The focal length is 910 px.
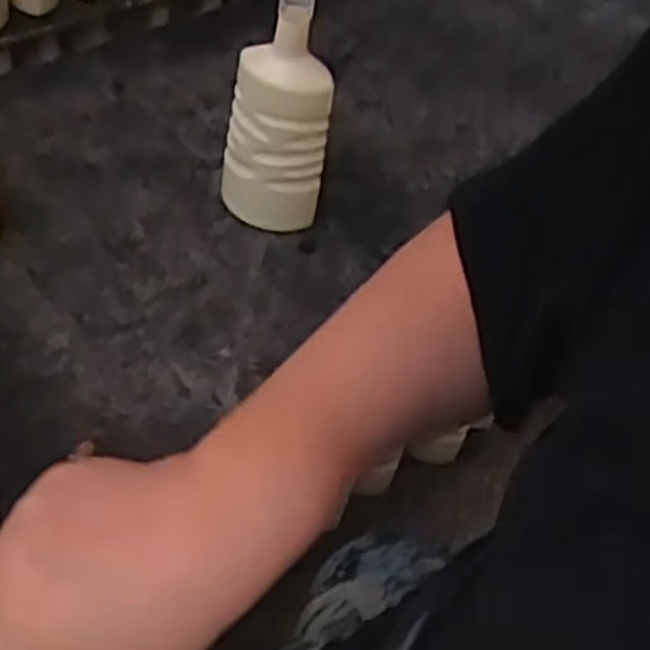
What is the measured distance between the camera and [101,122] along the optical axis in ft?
3.497

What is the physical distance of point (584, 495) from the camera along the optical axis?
0.462 m

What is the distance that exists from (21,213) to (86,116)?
0.197 m

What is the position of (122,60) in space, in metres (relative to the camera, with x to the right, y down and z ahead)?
(-0.270, -0.352, 1.188)

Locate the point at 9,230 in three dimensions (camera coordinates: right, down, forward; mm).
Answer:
(-327, -98, 908)

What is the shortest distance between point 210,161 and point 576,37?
2.043 feet

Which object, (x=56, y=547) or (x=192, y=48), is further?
(x=192, y=48)

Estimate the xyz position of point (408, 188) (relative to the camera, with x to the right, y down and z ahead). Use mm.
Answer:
(95, -160, 1077)

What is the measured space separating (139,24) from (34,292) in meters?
0.575

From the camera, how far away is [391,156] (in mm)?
1085

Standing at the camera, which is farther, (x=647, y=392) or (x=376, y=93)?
(x=376, y=93)

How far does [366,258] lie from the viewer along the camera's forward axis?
101.1 centimetres

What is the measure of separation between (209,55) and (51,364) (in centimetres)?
56.0

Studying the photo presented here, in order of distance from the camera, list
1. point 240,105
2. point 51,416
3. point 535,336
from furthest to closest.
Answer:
point 240,105, point 51,416, point 535,336

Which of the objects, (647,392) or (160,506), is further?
(647,392)

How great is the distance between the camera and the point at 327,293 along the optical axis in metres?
0.970

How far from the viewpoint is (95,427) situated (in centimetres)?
78.4

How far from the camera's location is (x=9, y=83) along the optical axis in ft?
3.491

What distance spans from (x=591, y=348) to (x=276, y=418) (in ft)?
0.540

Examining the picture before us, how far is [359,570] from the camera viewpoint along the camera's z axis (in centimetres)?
73.8

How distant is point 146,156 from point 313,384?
2.442 ft

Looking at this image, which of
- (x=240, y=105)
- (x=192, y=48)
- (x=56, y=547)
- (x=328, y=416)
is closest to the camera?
(x=56, y=547)

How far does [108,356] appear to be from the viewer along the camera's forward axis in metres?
0.815
